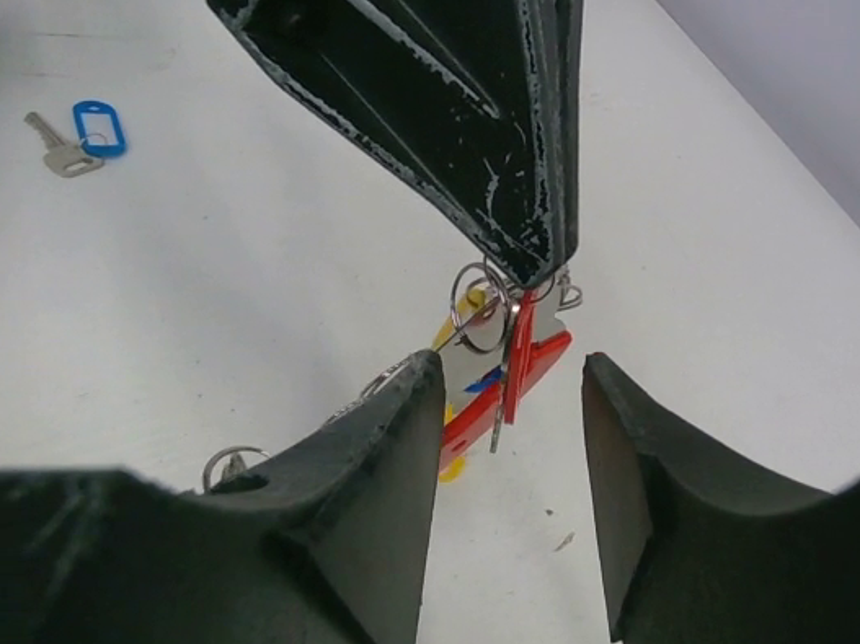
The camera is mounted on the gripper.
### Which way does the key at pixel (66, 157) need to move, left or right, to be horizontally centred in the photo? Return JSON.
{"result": "right"}

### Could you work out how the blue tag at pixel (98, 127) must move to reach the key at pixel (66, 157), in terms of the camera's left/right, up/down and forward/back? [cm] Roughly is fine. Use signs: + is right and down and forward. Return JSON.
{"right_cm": 0, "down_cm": 2, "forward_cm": -2}

